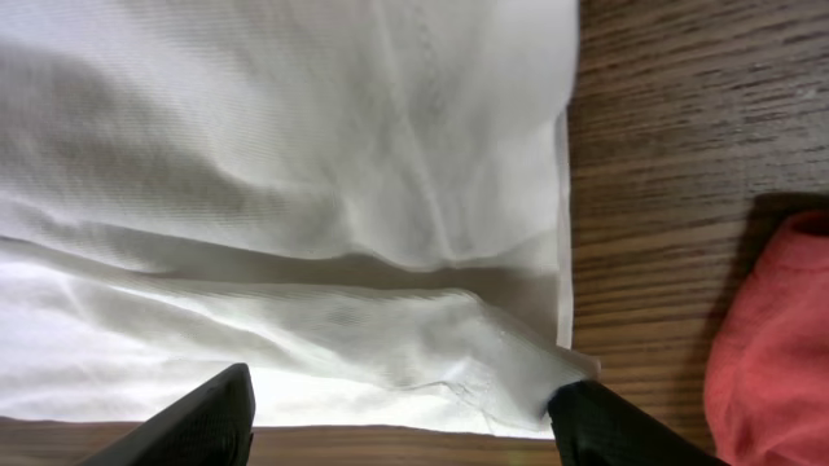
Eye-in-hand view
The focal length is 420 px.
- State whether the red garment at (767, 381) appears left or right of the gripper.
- In the photo, the red garment at (767, 381) is found to the right of the gripper.
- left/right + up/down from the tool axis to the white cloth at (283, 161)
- To center the white cloth at (283, 161) on the tool axis, the gripper moves 1.1 inches to the left and 1.8 inches up.
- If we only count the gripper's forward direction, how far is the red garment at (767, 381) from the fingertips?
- To be level with the red garment at (767, 381), the gripper must still advance 0.5 inches.
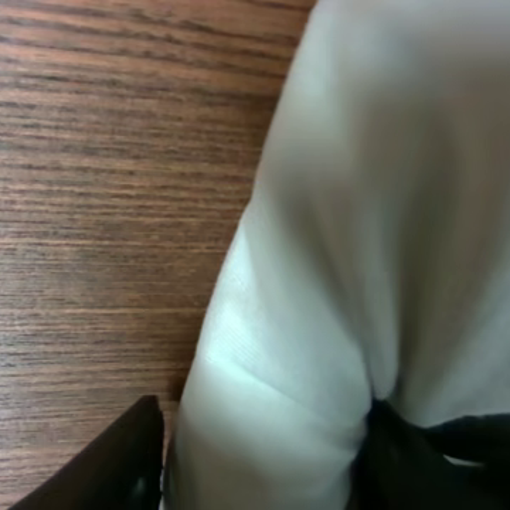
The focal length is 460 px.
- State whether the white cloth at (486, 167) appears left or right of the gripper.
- In the photo, the white cloth at (486, 167) is found to the right of the gripper.
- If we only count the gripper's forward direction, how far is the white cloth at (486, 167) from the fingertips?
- To be level with the white cloth at (486, 167), the gripper must still advance 0.8 inches.
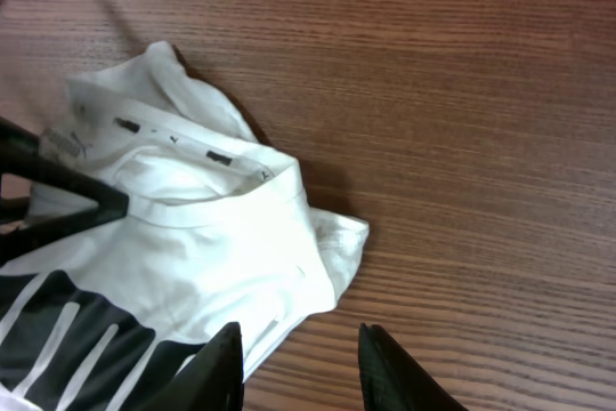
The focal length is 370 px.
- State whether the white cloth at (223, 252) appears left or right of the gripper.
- In the photo, the white cloth at (223, 252) is found to the left of the gripper.
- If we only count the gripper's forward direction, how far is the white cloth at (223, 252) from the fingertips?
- To be level with the white cloth at (223, 252), the gripper must still advance 4.3 inches.
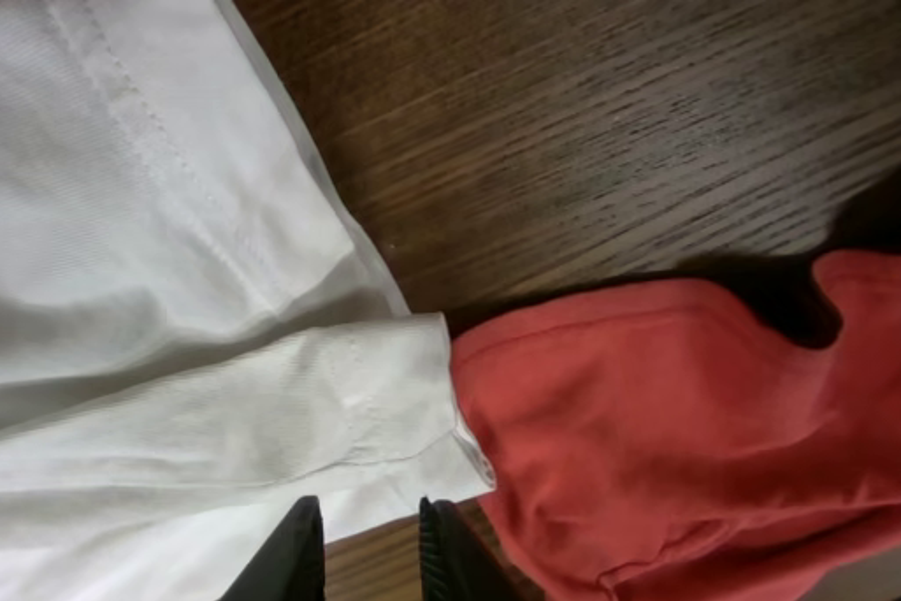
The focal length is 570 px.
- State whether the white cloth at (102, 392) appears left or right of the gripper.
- In the photo, the white cloth at (102, 392) is found to the left of the gripper.
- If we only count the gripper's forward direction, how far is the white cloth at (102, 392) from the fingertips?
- To be level with the white cloth at (102, 392), the gripper must still advance 1.4 inches.
